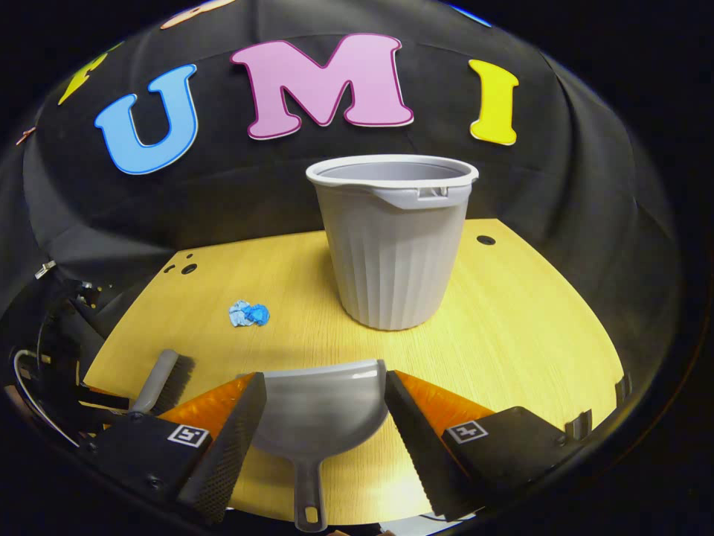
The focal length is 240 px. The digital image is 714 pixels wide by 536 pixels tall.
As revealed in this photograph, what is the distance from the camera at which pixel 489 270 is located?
436 mm

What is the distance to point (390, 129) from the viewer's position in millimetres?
437

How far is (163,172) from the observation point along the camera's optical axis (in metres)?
0.405

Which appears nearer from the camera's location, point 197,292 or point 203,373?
point 203,373

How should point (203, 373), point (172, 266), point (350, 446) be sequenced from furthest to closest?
point (172, 266), point (203, 373), point (350, 446)

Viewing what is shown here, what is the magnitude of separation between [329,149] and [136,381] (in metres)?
0.667

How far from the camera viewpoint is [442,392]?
0.363ft

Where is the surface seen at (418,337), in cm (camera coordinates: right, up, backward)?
(9.3, -11.4, -33.0)

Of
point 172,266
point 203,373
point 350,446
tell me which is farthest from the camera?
point 172,266

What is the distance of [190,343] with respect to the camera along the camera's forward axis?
33.5 cm

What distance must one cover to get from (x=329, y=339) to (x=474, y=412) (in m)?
0.283

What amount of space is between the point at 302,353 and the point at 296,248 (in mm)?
348

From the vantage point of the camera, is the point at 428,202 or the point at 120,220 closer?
the point at 428,202

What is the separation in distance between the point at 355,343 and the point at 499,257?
15.01 inches

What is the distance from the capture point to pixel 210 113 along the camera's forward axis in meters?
0.341

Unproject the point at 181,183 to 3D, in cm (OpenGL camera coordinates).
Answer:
(-43.4, 25.3, -44.5)

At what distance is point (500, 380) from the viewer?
0.241m

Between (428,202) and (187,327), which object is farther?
(187,327)

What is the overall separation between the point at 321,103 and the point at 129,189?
578 mm

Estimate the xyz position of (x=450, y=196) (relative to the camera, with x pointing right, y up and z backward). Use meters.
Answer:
(0.089, 0.074, -0.201)

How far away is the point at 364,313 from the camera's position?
13.41 inches

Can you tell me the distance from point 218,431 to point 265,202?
570 mm

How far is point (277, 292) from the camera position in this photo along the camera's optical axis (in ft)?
1.485
